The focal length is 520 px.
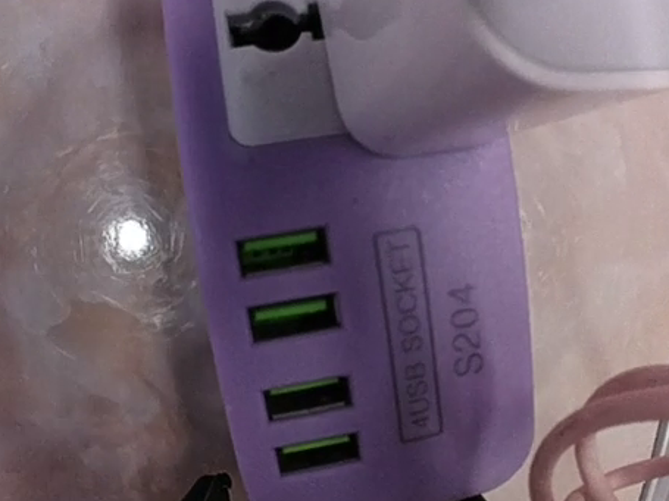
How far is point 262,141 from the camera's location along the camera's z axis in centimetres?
6.9

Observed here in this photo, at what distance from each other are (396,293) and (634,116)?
0.086 metres

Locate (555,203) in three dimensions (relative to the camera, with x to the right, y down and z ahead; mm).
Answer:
(50, -10, 110)

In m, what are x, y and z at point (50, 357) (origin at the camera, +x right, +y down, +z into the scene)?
(-0.059, 0.023, 0.095)

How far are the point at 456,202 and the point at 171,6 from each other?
5.0 centimetres

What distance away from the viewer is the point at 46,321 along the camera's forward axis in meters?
0.095

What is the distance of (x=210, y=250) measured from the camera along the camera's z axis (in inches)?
2.73

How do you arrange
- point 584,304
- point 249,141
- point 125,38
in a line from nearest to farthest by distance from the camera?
1. point 249,141
2. point 125,38
3. point 584,304

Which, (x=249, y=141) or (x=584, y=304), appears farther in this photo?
(x=584, y=304)

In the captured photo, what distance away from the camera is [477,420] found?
0.078 meters

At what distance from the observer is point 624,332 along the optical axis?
0.381 feet

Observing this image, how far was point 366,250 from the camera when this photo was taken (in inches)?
2.86

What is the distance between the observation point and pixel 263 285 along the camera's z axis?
0.071m

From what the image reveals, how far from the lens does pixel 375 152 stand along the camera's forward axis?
0.234 feet

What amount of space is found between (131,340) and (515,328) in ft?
0.236

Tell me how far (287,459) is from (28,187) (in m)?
0.072

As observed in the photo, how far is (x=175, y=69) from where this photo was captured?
6.6cm

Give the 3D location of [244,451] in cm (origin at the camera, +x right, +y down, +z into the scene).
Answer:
(-1.3, 3.0, 7.2)

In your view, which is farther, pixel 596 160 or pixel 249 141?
pixel 596 160

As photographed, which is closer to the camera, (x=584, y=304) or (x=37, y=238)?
(x=37, y=238)

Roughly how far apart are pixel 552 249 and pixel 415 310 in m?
0.053

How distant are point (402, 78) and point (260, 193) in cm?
2.7

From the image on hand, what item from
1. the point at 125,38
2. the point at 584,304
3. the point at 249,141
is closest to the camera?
the point at 249,141
